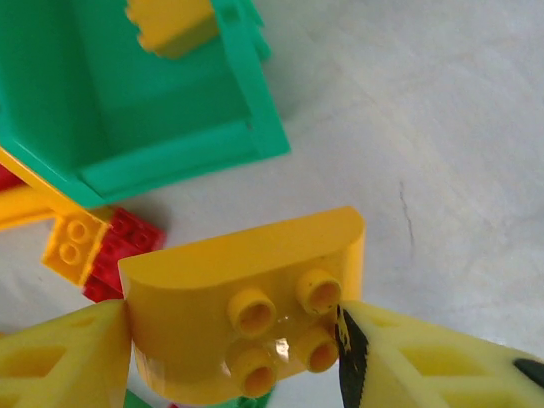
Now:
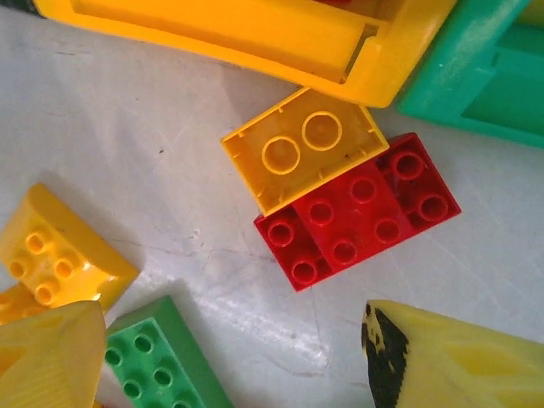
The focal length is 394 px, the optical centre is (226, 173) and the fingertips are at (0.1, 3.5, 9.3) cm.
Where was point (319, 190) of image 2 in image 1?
[94, 261]
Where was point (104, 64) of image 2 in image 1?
out of view
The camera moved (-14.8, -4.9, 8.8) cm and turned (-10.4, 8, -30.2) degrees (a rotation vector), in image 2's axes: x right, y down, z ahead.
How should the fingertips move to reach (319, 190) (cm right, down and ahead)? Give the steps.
In image 1: (94, 261)
Lens distortion: small
Without the rotation = (94, 261) rotated by (10.4, -8, 30.2) degrees = (23, 98)
Disparity in x = 23 − 319 = -296 px
Pixels from centre = 23 − 226 = -203 px
Depth = (focal length × move right − pixels from centre × move ahead) ÷ disparity = (394 × (-14.8) − (-203) × 8.8) ÷ (-296) = (-5831.2 − (-1786.4)) ÷ (-296) = -4044.8 ÷ (-296) = 13.7 cm
Right of the camera = (x − centre x) × depth ÷ focal length = (319 − 226) × 13.7 ÷ 394 = 3.2 cm
Down from the camera = (y − centre y) × depth ÷ focal length = (190 − 173) × 13.7 ÷ 394 = 0.6 cm
Offset = (right, down, depth) − fingertips = (3.2, 0.6, 13.7) − (0.1, 3.5, 9.3) = (3.1, -2.9, 4.4) cm
If I closed now, would that point be between the fingertips? no
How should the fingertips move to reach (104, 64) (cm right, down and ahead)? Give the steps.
In image 1: out of view, so can't triangulate
Depth by eye ≈ 16.7 cm
Right of the camera = (x − centre x) × depth ÷ focal length = (104 − 226) × 16.7 ÷ 394 = -5.2 cm
Down from the camera = (y − centre y) × depth ÷ focal length = (64 − 173) × 16.7 ÷ 394 = -4.6 cm
Offset = (right, down, depth) − fingertips = (-5.2, -4.6, 16.7) − (0.1, 3.5, 9.3) = (-5.3, -8.1, 7.4) cm
If I closed now, would that point be between the fingertips? no
